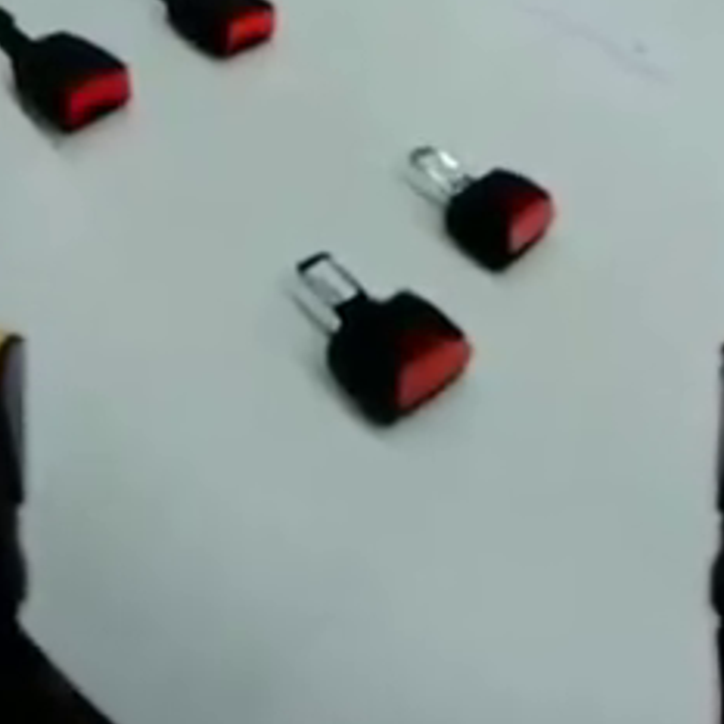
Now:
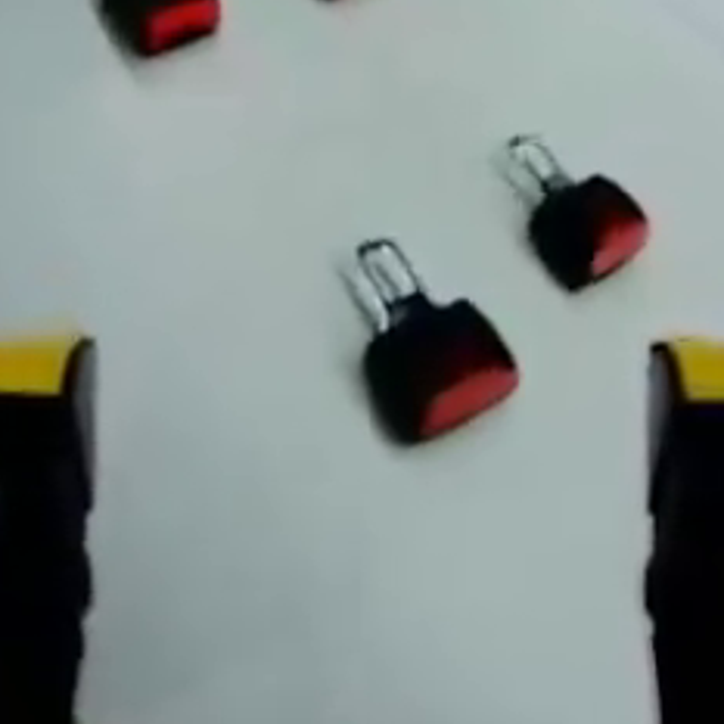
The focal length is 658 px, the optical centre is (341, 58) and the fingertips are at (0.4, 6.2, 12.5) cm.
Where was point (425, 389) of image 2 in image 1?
[390, 374]
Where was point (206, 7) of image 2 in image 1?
[117, 80]
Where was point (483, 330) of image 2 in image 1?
[430, 315]
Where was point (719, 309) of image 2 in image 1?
[636, 265]
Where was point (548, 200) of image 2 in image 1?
[456, 197]
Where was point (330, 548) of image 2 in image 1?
[336, 528]
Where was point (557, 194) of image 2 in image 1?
[463, 190]
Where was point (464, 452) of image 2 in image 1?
[435, 424]
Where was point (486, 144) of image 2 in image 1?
[390, 158]
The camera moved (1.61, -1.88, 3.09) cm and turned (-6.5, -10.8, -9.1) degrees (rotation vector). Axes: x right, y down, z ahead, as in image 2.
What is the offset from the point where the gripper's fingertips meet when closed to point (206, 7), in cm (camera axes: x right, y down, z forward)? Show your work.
Same point in image 1: (117, 80)
Lens distortion: too large to triangulate
Depth ≈ 34.3 cm
Right of the camera ≈ -7.2 cm
Down from the camera ≈ -2.7 cm
Offset = (right, down, depth) - fingertips = (-7.2, -2.7, 34.3) - (0.4, 6.2, 12.5) = (-7.6, -8.9, 21.8) cm
If I closed now, would that point be between the fingertips? no
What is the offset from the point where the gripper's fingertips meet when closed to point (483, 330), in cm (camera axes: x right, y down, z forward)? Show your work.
Same point in image 1: (430, 315)
Lens distortion: too large to triangulate
Depth ≈ 23.0 cm
Right of the camera ≈ 5.3 cm
Down from the camera ≈ 10.3 cm
Offset = (right, down, depth) - fingertips = (5.3, 10.3, 23.0) - (0.4, 6.2, 12.5) = (4.9, 4.1, 10.5) cm
If I closed now, would that point be between the fingertips? no
